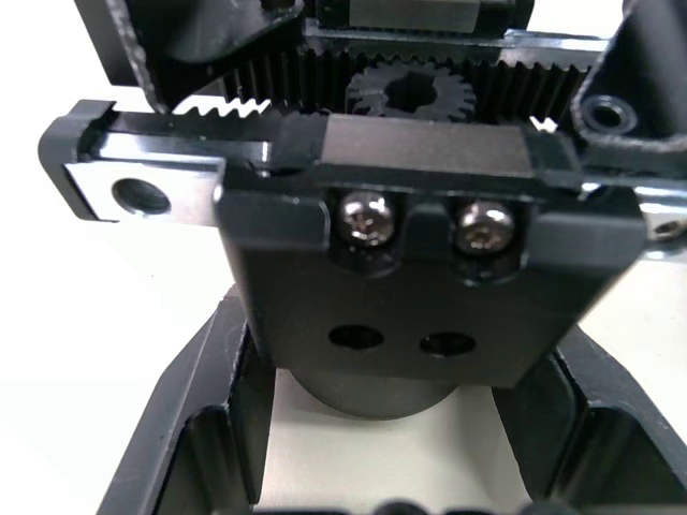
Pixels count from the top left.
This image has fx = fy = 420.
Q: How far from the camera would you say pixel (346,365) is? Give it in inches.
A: I'd say 2.3 inches.
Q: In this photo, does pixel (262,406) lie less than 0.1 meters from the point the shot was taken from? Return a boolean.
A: True
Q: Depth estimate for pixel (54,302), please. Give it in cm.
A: Estimated at 10.4 centimeters.
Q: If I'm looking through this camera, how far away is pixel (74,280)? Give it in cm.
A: About 10.7 centimeters.
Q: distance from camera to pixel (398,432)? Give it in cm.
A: Depth: 8.4 centimeters.
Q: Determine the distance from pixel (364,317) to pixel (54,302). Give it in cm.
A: Looks like 9.0 centimeters.
